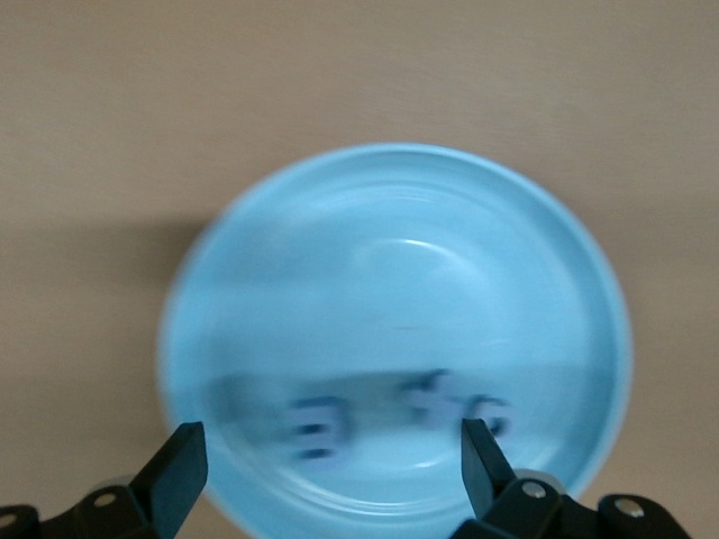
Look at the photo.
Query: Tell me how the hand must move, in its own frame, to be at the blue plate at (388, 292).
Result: It's 2.3 cm right, 4.6 cm up and 4.0 cm forward.
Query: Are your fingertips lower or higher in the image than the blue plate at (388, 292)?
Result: In the image, the fingertips appear lower than the blue plate at (388, 292).
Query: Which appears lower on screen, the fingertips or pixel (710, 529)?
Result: Pixel (710, 529) is lower in the picture.
